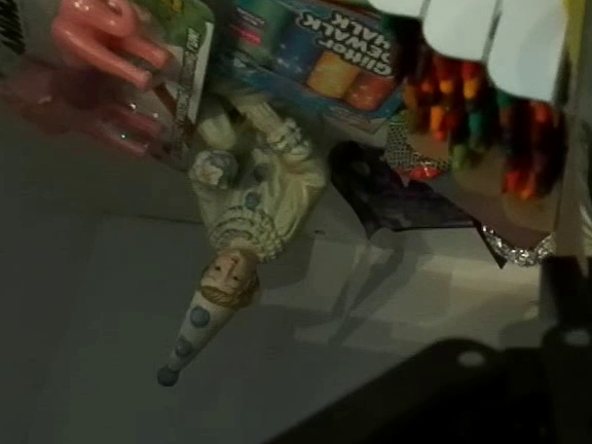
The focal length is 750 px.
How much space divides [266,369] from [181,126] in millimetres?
246

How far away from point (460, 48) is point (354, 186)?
294 mm

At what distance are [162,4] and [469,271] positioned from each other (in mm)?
344

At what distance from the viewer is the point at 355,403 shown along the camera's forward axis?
0.109 m

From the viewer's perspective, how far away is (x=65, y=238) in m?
0.623

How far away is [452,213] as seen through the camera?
1.622ft

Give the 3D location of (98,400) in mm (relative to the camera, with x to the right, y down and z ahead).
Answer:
(-148, 137, 617)

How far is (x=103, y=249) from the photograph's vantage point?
657 mm

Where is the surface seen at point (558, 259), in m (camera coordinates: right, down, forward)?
(0.057, 0.008, 0.158)

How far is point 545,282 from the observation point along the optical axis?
6.01 inches

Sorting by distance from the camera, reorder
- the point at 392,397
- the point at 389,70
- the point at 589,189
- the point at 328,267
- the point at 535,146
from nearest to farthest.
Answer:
the point at 392,397 < the point at 535,146 < the point at 389,70 < the point at 589,189 < the point at 328,267

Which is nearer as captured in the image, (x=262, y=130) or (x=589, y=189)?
(x=589, y=189)

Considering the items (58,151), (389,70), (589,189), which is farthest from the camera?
(58,151)

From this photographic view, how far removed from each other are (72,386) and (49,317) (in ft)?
0.188

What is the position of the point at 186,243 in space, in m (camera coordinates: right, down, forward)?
(-0.087, 0.017, 0.648)

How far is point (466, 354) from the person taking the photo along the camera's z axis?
117mm

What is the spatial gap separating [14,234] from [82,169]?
2.62 inches

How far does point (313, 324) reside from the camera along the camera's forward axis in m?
0.601

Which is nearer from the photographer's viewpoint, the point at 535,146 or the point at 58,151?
the point at 535,146

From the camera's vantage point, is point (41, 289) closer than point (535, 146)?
No

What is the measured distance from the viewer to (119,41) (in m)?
0.357

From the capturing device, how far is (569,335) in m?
0.121

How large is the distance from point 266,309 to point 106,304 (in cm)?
12.9
